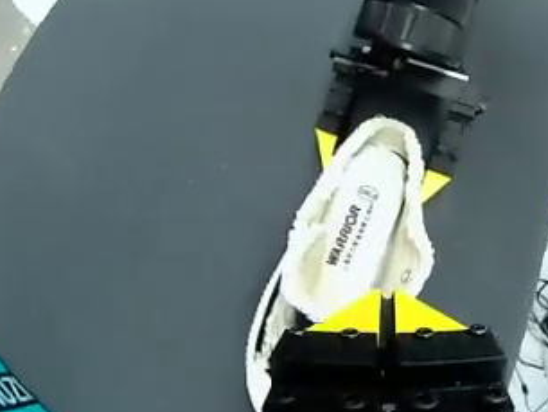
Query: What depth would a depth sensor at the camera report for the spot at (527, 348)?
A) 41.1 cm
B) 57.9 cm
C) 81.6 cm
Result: C)
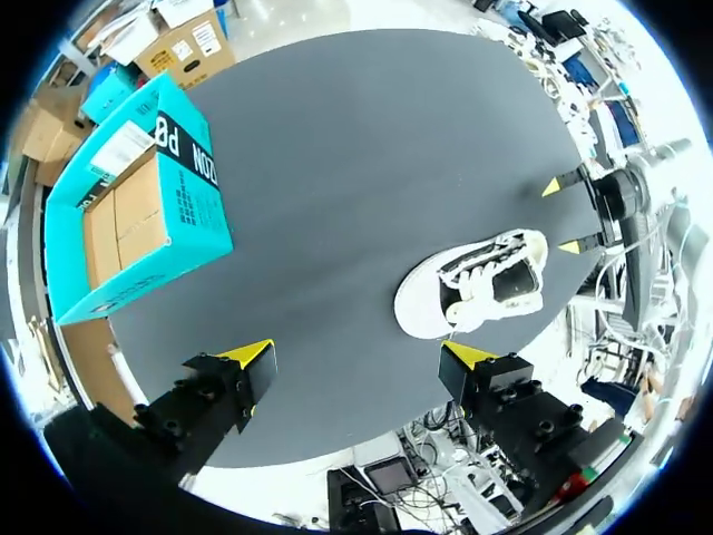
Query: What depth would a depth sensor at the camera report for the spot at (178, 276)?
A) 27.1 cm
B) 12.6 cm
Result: A)
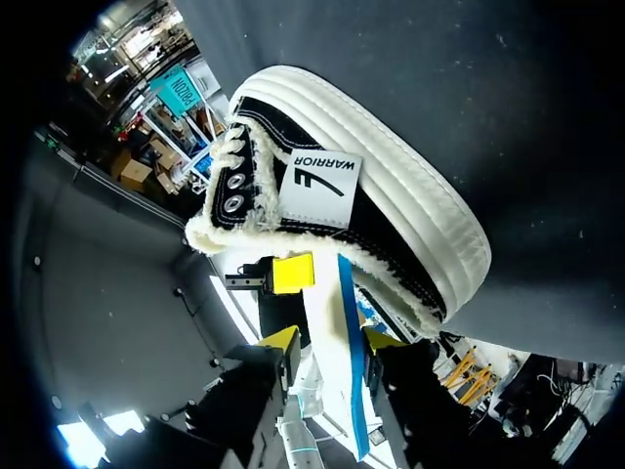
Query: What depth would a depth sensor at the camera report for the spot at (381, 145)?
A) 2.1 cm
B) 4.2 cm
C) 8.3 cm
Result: C)
